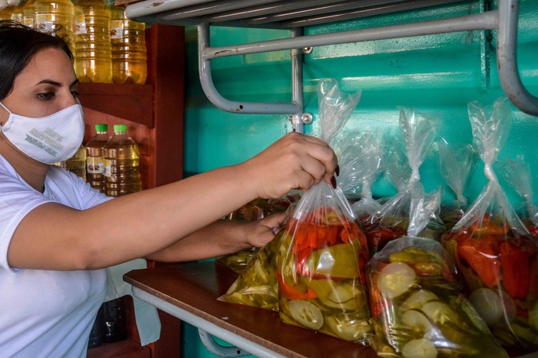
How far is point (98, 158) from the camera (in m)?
2.010
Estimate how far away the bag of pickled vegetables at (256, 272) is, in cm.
108.1
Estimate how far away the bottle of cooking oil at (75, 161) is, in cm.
220.1
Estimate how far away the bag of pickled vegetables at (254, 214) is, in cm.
136.3
